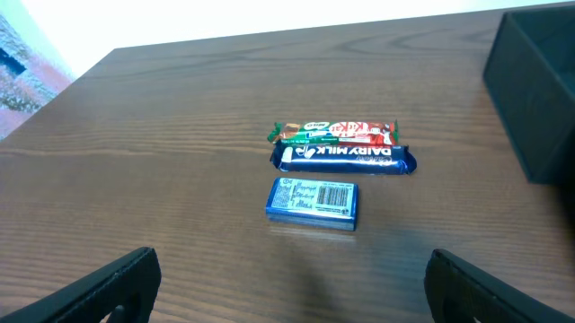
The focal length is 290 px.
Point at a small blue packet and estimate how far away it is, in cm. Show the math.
Position in the image: (308, 202)
Opposite edges: (267, 198), (356, 207)
Size in pixels = sqrt((356 - 267)**2 + (207 - 198)**2) = 89 px
Physical size ~ 7.6 cm
Depth = focal length * physical size / size in pixels = 290 * 7.6 / 89 = 24.8 cm
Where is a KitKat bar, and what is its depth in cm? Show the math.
Position in the image: (348, 133)
Opposite edges: (269, 134), (397, 133)
Size in pixels = sqrt((397 - 269)**2 + (134 - 133)**2) = 128 px
Physical size ~ 13.8 cm
Depth = focal length * physical size / size in pixels = 290 * 13.8 / 128 = 31.3 cm
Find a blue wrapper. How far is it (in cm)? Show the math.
Position in the image: (318, 158)
Opposite edges: (271, 156), (415, 161)
Size in pixels = sqrt((415 - 271)**2 + (161 - 156)**2) = 144 px
Physical size ~ 14.1 cm
Depth = focal length * physical size / size in pixels = 290 * 14.1 / 144 = 28.4 cm
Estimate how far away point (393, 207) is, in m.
0.260
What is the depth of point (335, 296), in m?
0.215
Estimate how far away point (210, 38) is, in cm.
61.8
